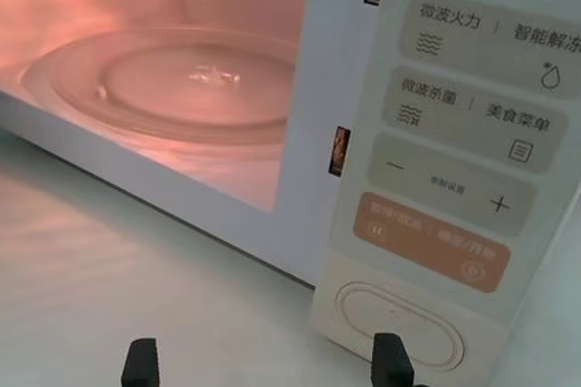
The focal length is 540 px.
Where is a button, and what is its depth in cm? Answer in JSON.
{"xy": [467, 191], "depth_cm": 18.6}
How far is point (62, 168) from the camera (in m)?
0.381
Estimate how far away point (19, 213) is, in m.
0.335
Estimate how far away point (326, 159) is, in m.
0.230
